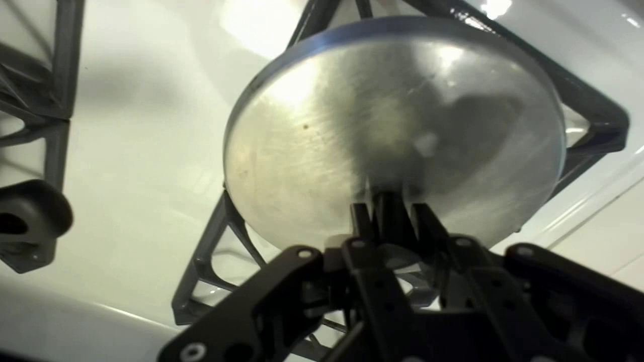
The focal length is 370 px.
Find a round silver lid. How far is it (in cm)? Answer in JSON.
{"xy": [405, 106], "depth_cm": 13.4}
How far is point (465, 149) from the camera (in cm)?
14.7
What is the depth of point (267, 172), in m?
0.163
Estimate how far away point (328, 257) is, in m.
0.129
